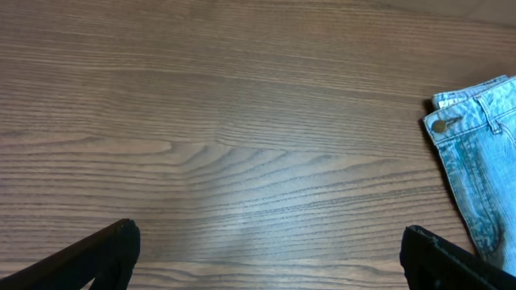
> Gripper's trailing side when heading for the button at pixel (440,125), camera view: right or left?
Left
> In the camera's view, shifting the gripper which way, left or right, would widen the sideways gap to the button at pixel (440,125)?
Left
